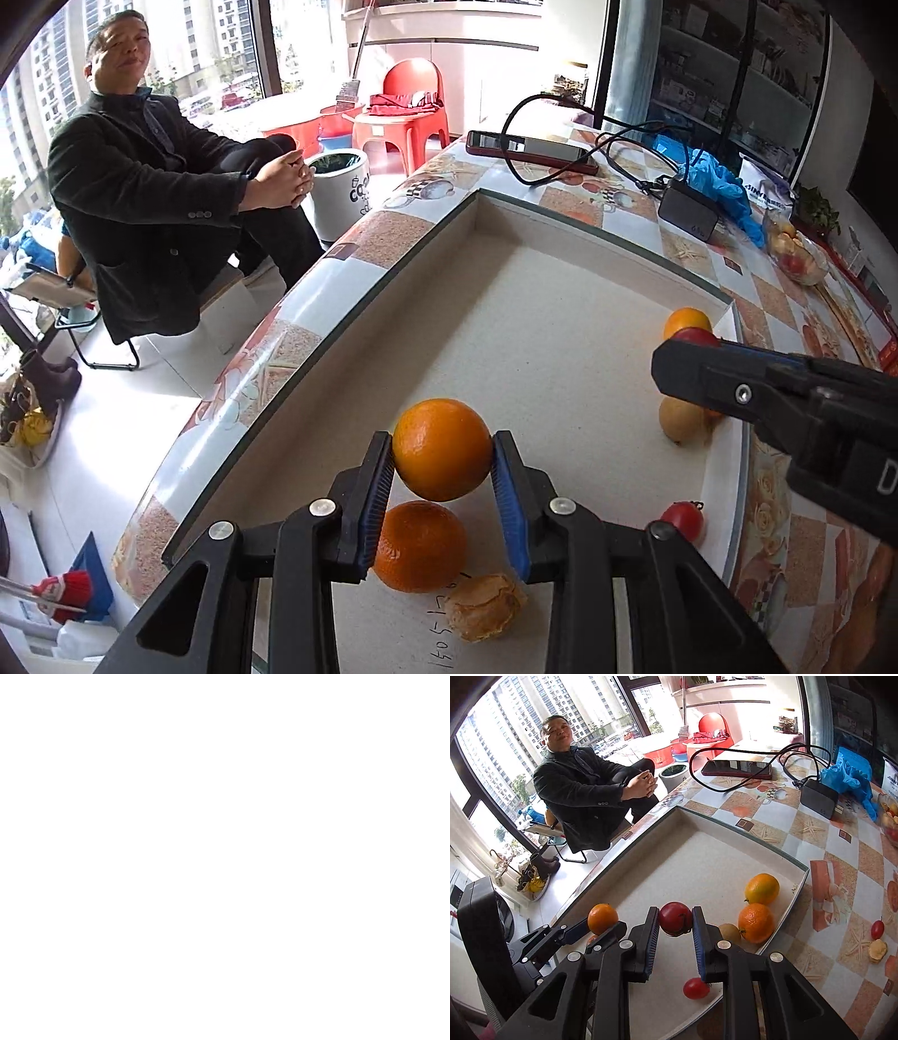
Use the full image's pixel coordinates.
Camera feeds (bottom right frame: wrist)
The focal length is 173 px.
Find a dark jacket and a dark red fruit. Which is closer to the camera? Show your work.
Dark jacket: at (578, 793), depth ~ 60.6 cm
Dark red fruit: at (675, 919), depth ~ 10.7 cm
Comparison: 10.7 < 60.6
Closer to the camera: dark red fruit
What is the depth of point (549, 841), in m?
1.199
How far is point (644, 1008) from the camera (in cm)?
13.7
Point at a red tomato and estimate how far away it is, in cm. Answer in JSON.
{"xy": [696, 988], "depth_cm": 12.5}
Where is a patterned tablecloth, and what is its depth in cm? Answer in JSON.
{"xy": [814, 843], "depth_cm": 18.1}
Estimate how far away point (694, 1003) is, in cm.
13.0
